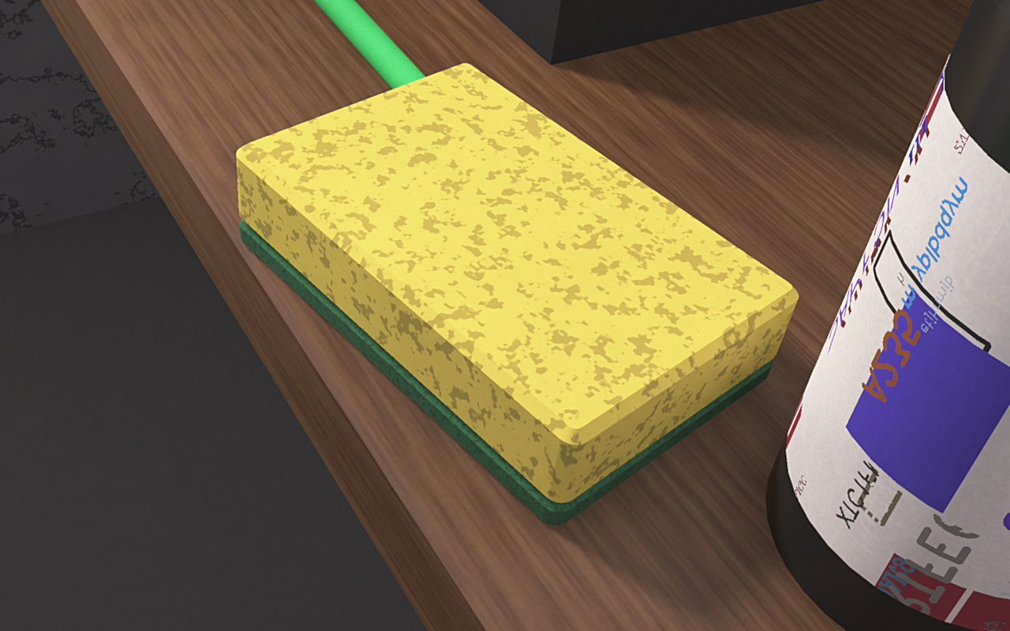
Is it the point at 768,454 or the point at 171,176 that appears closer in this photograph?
the point at 768,454

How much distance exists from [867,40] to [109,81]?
0.793 ft

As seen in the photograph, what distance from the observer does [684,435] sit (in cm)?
24.0

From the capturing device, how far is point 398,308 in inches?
9.00

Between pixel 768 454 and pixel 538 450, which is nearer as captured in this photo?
pixel 538 450

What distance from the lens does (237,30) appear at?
0.34 meters

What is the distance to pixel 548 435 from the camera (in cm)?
20.8

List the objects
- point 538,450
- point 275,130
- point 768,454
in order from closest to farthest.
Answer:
point 538,450, point 768,454, point 275,130

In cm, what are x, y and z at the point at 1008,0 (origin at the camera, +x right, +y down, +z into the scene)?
(6.6, -4.2, 15.2)

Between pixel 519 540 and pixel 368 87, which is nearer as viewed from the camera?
pixel 519 540

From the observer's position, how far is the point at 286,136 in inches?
10.18

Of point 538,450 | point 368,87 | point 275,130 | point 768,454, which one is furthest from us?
point 368,87

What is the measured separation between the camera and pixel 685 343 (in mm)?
224

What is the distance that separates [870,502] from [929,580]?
1.6cm

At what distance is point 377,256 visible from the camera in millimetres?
232

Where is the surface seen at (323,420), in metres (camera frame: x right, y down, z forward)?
(-0.040, 0.023, 0.253)

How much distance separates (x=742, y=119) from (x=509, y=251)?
0.421ft

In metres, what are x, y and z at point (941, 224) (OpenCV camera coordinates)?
(0.063, -0.013, 0.167)

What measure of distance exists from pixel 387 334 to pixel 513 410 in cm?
3.7

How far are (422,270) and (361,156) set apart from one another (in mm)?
40

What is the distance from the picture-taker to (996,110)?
0.504 feet

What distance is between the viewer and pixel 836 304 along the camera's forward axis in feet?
0.92

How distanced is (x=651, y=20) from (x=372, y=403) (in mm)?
178
